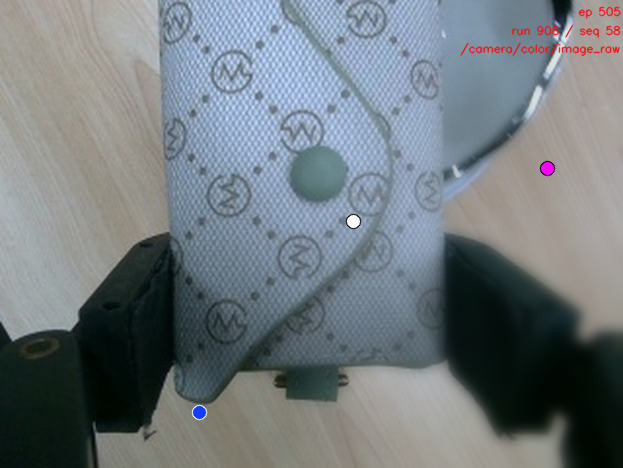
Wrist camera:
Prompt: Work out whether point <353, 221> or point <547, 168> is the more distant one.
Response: Point <547, 168> is the more distant one.

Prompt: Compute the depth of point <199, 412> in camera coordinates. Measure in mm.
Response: About 227 mm from the camera.

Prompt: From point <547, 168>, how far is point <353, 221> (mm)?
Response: ~229 mm

